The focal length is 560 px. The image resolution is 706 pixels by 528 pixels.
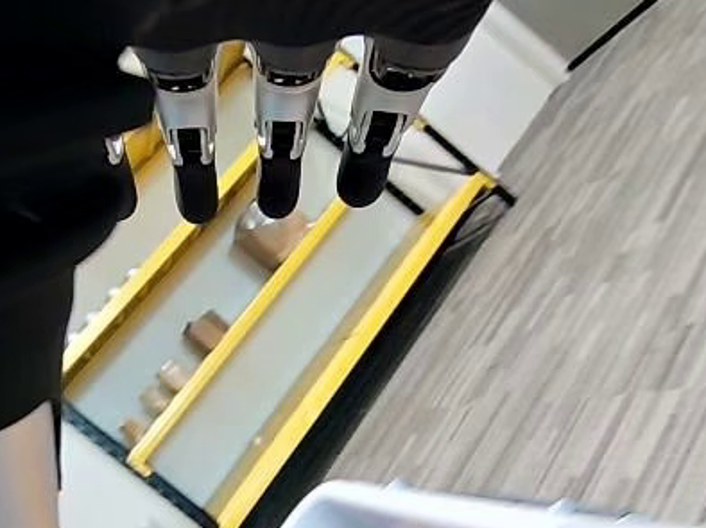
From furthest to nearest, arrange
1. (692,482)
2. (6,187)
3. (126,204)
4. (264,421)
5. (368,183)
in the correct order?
(264,421)
(692,482)
(368,183)
(126,204)
(6,187)

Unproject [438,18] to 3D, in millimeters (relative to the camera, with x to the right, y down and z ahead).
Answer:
(11, -34, 84)

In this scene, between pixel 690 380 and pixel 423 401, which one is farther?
pixel 423 401

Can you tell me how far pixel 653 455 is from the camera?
83.9cm

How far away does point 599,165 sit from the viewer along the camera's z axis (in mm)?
1692

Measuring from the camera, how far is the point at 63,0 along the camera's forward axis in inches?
1.79

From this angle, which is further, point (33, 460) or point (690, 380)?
point (690, 380)

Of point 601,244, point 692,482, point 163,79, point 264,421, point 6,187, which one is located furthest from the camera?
point 264,421

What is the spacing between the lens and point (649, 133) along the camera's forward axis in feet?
5.234

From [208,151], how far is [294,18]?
0.095 meters

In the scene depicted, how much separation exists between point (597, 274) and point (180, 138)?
125.4 cm

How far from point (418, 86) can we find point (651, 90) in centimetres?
189.3

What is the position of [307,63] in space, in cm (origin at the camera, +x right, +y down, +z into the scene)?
(-1.0, -4.4, 12.9)

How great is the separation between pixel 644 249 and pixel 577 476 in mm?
513

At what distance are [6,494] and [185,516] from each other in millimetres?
1576

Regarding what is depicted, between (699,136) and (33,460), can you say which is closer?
(33,460)

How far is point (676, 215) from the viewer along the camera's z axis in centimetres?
121.7

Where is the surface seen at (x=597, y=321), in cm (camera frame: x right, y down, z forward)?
(44.8, 11.2, 116.4)

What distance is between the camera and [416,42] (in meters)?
0.092

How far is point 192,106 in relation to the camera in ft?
0.466

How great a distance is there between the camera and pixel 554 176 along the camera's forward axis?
189.4cm

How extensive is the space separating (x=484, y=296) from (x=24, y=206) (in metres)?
1.649

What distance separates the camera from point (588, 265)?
134.0 centimetres
